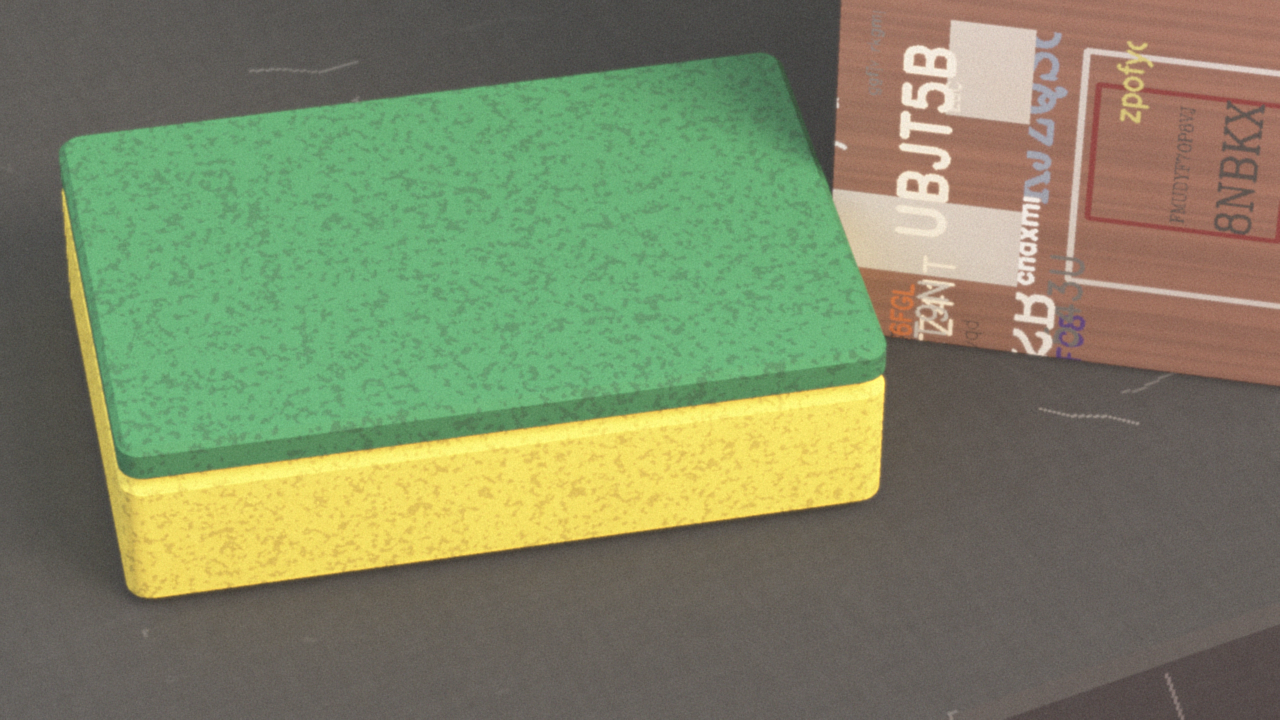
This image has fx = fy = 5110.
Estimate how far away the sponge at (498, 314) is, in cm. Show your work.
Real size ≈ 10.7 cm
Edges: (86, 371), (857, 265)
Size in the image = √((857 − 86)² + (371 − 265)²) = 778 px
Depth = focal length × real size ÷ size in the image = 5110 × 10.7 ÷ 778 = 70.3 cm
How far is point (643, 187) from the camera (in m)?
0.714
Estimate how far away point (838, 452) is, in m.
0.699
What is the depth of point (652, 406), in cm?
68.6
